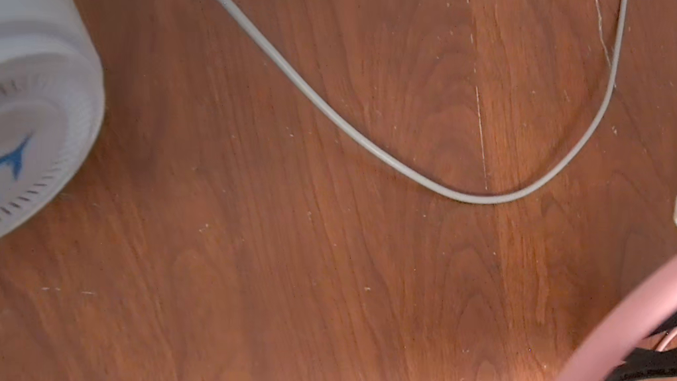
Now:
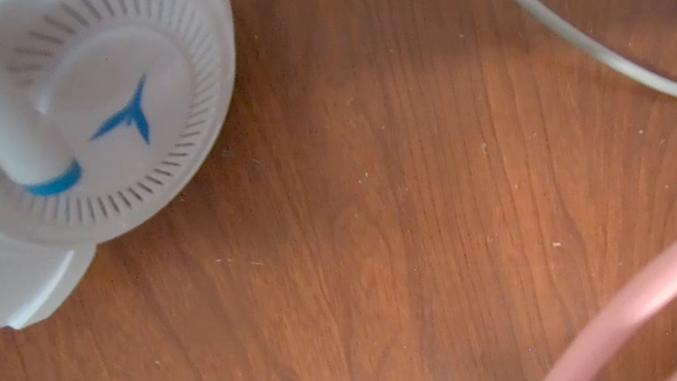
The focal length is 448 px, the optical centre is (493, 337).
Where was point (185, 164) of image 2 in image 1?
[35, 200]
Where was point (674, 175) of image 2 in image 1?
[449, 245]
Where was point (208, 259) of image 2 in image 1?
[33, 287]
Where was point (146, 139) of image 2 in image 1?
[15, 177]
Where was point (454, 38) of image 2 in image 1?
[286, 136]
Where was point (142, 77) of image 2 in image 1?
[29, 133]
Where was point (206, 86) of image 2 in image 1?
[73, 143]
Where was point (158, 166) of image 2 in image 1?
[13, 199]
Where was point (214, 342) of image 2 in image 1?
[29, 367]
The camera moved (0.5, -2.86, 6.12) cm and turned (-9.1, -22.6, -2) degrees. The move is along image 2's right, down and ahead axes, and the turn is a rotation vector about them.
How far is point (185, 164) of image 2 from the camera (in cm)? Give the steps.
In image 1: (35, 200)
Lens distortion: small, but non-square pixels can throw off triangulation
Depth ≈ 13.3 cm
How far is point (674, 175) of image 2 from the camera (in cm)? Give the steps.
In image 1: (449, 245)
Lens distortion: small, but non-square pixels can throw off triangulation
Depth ≈ 17.2 cm
